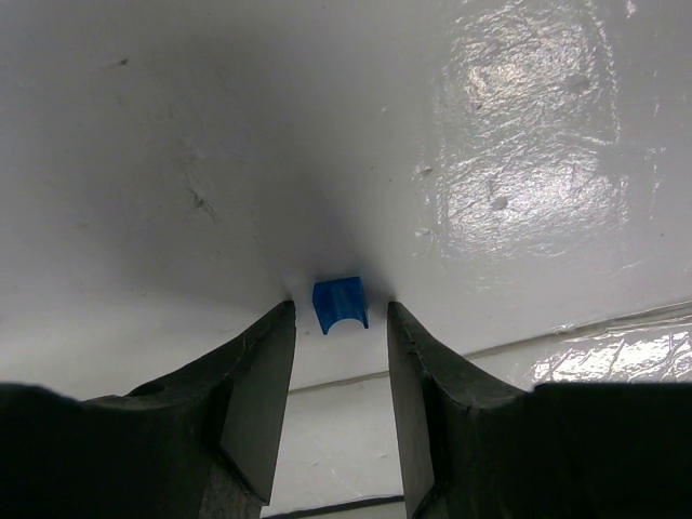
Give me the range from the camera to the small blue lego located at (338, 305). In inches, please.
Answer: 5.6
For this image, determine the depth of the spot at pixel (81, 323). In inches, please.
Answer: 6.0
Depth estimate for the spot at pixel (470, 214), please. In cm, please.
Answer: 13.5
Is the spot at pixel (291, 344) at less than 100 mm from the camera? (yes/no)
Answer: no
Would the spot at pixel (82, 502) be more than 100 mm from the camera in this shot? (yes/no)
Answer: no
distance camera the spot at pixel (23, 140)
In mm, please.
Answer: 115
